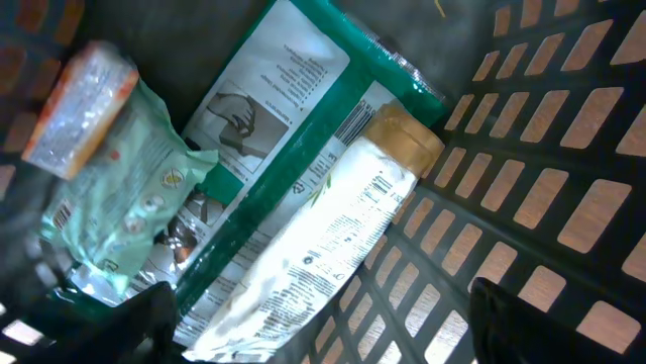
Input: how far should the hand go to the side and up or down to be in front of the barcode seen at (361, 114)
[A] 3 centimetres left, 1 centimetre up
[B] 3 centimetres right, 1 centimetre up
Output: B
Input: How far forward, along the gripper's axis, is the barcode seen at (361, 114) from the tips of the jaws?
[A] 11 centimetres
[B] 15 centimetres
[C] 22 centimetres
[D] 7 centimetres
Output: B
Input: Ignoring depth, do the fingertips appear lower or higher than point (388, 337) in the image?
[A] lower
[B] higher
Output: B
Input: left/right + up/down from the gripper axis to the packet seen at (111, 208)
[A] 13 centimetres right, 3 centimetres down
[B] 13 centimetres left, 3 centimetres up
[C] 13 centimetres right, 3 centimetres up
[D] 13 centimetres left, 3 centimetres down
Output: D
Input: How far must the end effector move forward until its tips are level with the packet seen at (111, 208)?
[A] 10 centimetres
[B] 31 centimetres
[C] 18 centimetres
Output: A
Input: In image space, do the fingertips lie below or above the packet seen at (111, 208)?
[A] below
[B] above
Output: A
